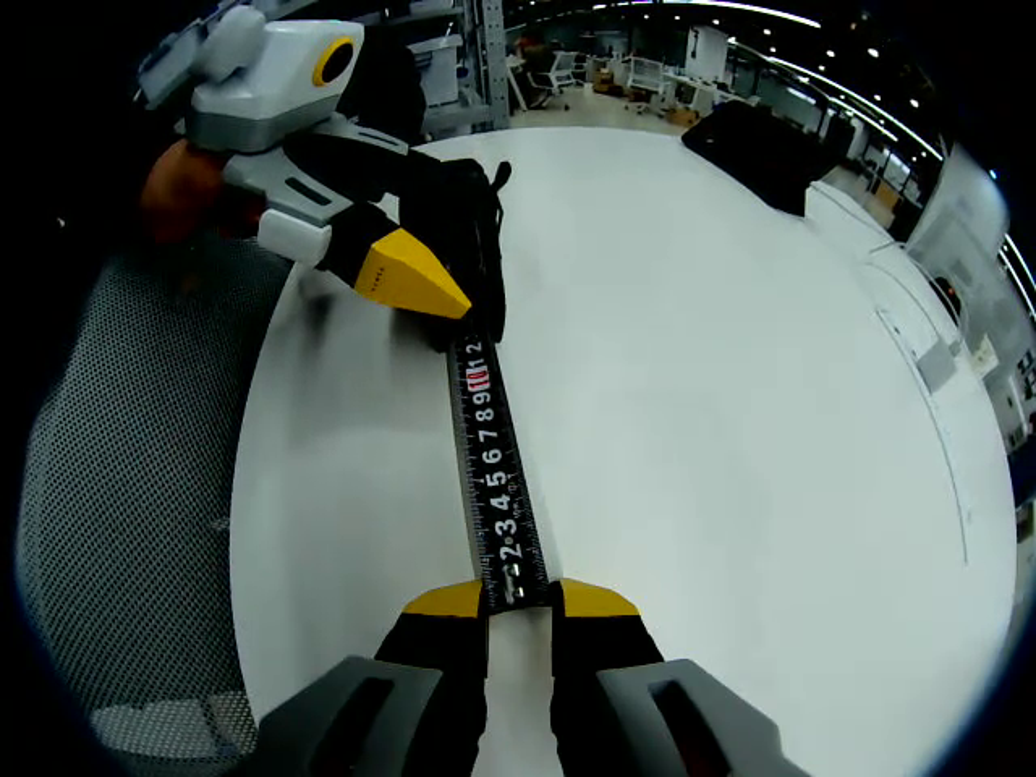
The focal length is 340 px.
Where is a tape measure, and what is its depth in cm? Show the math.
Pixel: (497, 502)
Edge pixels: (461, 474), (520, 461)
Size in the image = √((520 - 461)² + (474 - 461)²) = 60 px
Physical size ≈ 2.2 cm
Distance = focal length × physical size / size in the image = 340 × 2.2 / 60 = 12.5 cm
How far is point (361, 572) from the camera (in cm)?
12.8
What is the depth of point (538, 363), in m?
0.175
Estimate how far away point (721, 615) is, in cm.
11.2
